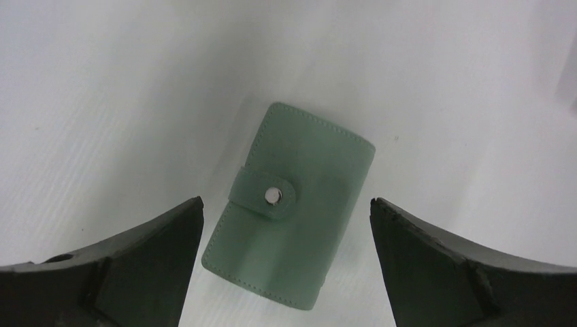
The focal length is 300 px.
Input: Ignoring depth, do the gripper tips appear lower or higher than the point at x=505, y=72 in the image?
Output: Lower.
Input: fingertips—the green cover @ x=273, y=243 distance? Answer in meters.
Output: 0.029 m.
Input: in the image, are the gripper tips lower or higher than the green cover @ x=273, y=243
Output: Higher.
